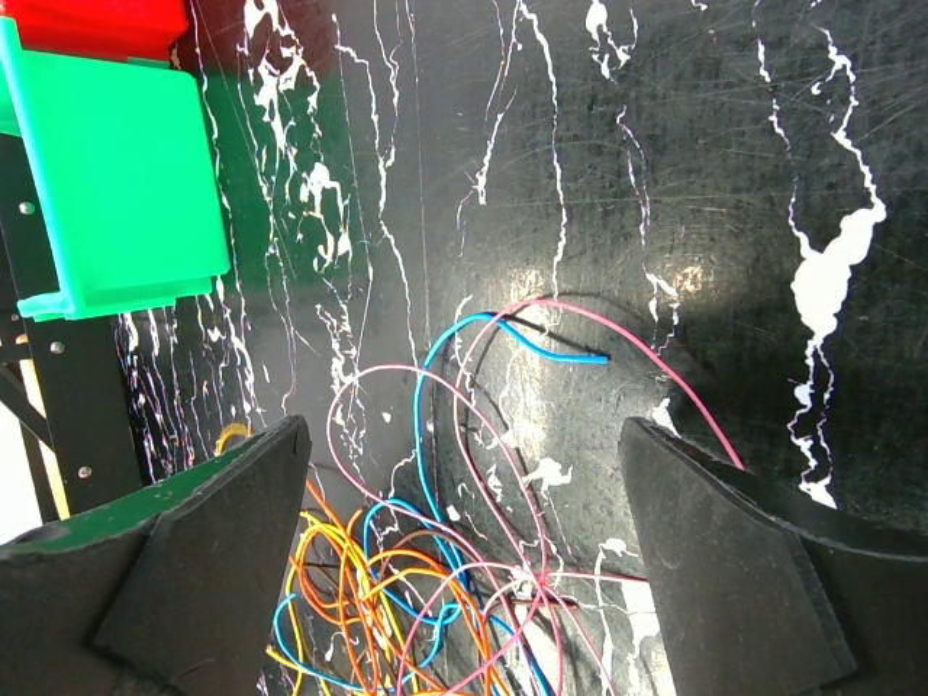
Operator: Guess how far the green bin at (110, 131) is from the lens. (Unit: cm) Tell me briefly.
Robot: 25.6 centimetres, roughly.
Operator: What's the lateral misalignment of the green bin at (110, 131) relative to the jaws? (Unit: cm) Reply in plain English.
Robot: Roughly 16.1 centimetres to the left for the green bin at (110, 131).
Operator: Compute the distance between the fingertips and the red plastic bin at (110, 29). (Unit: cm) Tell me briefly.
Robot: My estimate: 26.6 centimetres.
